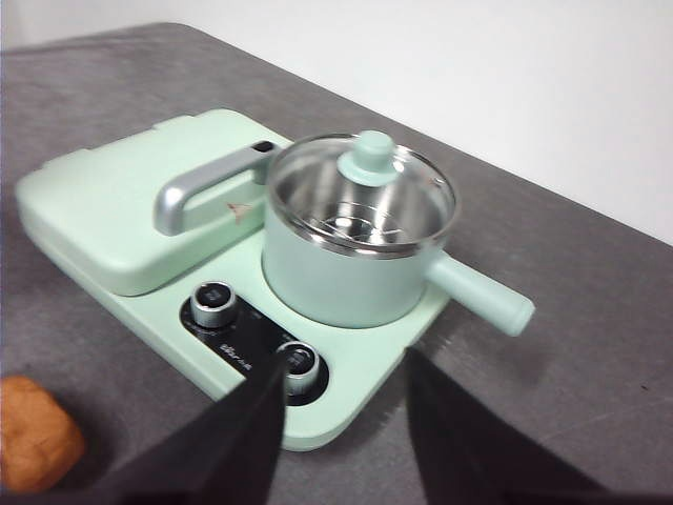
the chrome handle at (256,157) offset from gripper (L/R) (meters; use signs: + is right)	-0.08
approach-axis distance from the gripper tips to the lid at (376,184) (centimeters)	25
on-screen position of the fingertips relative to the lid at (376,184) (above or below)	below
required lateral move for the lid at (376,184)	right
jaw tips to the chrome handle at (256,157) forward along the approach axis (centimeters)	33
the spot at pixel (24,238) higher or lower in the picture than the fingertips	higher
